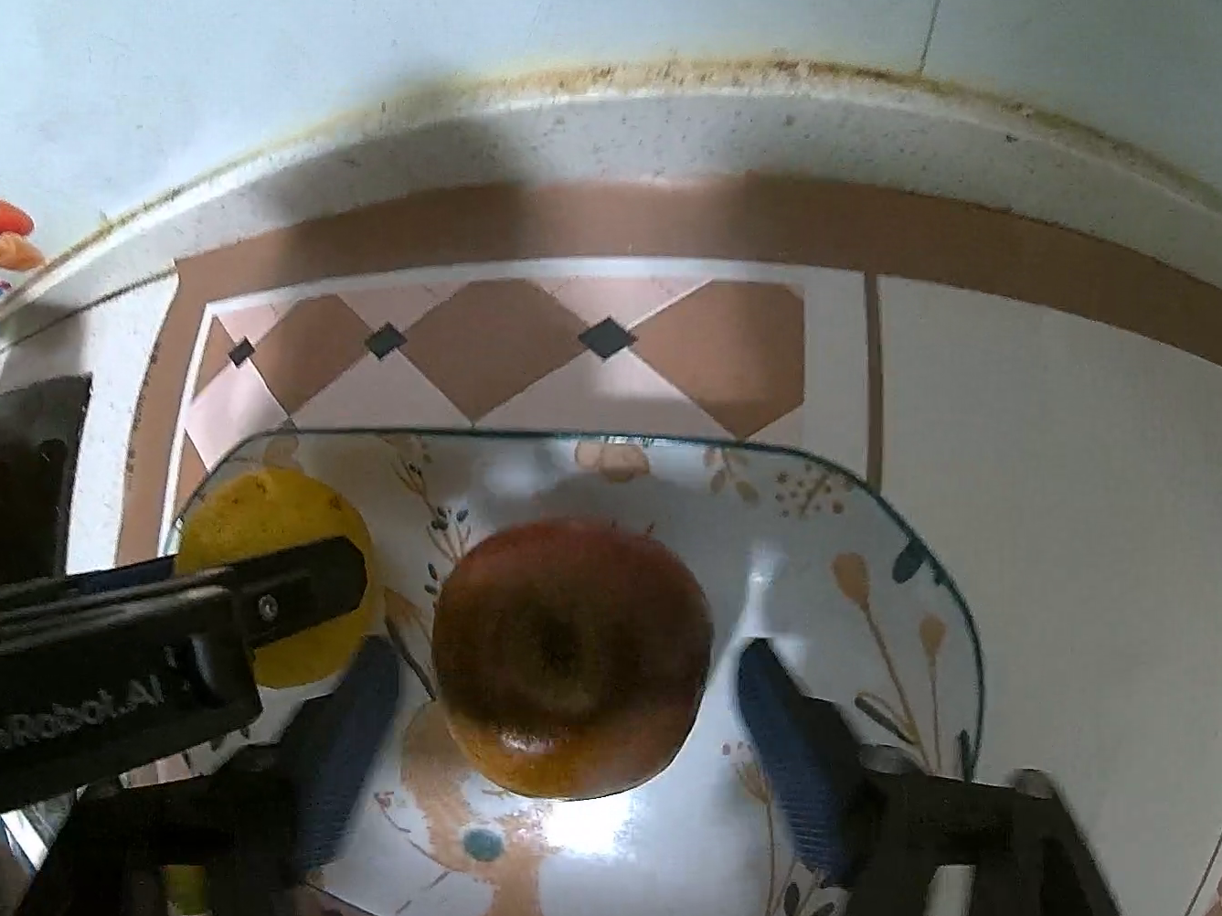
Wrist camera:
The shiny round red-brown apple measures 54 millimetres across.
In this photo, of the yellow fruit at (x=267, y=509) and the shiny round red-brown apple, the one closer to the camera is the shiny round red-brown apple.
